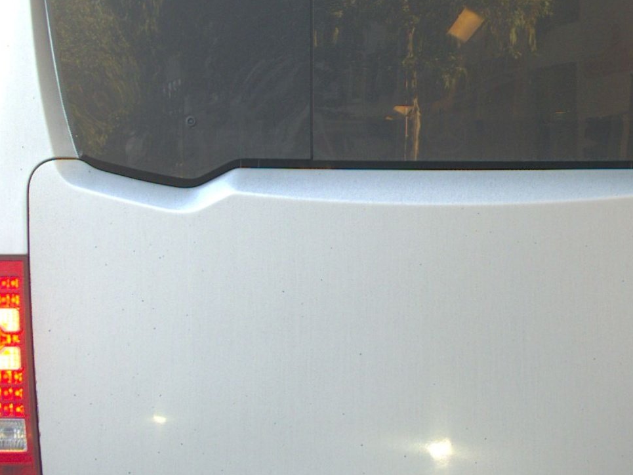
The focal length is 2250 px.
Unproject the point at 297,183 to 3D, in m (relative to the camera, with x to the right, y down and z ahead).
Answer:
(-0.05, -0.15, 6.15)

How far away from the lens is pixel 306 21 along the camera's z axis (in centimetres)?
579

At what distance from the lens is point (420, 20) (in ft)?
18.8

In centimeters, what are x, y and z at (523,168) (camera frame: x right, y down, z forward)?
(53, -17, 576)

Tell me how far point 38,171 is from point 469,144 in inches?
43.9

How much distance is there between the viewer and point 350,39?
5774mm

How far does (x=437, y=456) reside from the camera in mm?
5749

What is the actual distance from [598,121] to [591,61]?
0.17m

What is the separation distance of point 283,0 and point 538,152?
0.76 metres

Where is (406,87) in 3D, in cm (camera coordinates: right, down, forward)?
(23, -39, 582)

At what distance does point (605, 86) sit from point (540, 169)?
0.88 feet

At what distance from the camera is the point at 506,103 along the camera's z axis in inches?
227

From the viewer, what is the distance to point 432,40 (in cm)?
580

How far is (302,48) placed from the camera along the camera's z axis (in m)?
5.77

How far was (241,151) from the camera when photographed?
581 centimetres

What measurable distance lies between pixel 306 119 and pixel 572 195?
2.34 ft

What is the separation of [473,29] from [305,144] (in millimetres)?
523

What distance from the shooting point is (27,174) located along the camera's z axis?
579cm
